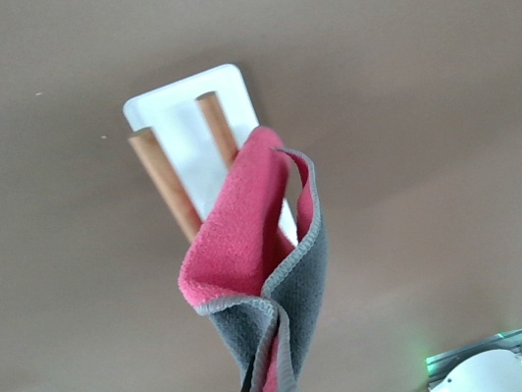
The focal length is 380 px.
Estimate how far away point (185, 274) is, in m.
0.172
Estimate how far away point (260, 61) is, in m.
0.330
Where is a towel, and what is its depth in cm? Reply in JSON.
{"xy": [256, 259], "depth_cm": 20.1}
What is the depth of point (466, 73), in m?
0.375
